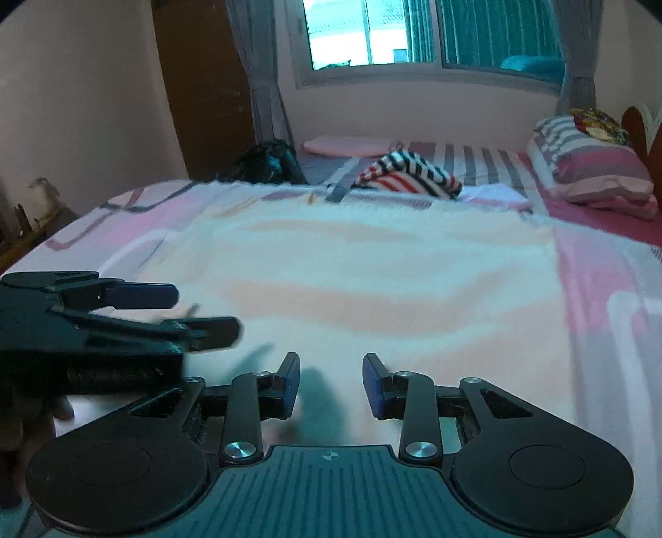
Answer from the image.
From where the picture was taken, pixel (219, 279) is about 10in away.
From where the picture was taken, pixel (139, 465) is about 2in away.
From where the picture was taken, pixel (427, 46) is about 53in away.
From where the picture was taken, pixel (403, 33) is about 53in away.
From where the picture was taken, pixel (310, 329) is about 8in away.
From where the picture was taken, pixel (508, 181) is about 42in away.
